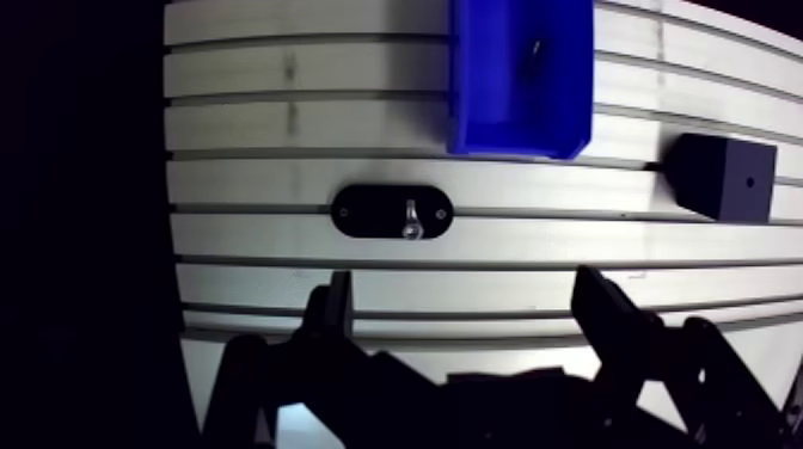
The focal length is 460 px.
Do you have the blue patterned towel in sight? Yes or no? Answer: No
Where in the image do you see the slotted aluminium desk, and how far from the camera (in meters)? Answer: (300, 118), 0.38 m
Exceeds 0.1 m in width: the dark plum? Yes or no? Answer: No dark plum in this image
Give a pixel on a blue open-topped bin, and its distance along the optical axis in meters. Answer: (514, 136), 0.36 m
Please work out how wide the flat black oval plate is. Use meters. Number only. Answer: 0.05
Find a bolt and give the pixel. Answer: (410, 219)
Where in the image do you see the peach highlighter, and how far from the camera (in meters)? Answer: No peach highlighter in this image
